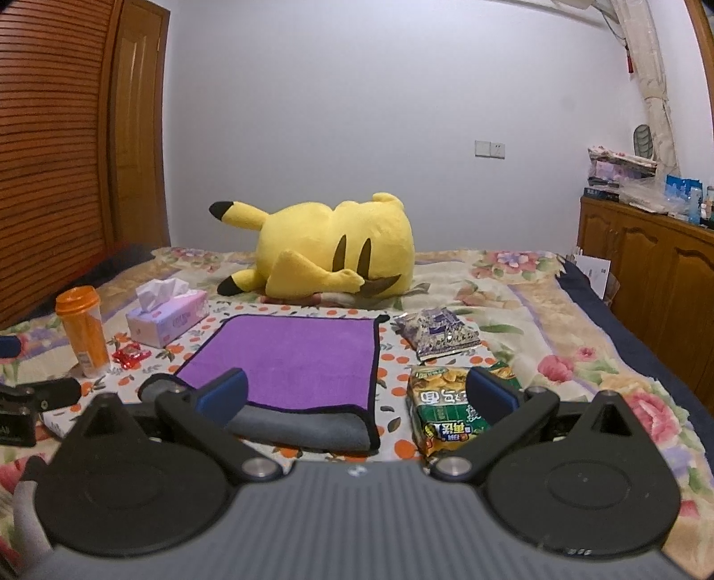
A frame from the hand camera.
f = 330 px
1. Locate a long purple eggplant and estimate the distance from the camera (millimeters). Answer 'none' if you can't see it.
none
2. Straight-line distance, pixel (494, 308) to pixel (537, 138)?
1345 mm.
